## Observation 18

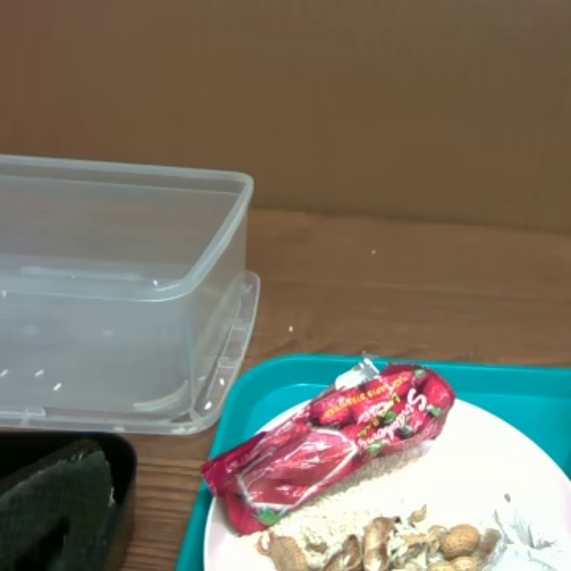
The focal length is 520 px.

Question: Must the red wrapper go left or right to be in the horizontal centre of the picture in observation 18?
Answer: Left

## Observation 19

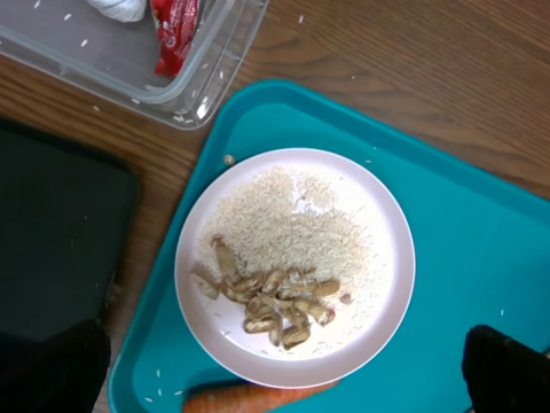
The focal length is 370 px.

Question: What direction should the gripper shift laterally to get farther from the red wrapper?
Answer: Right

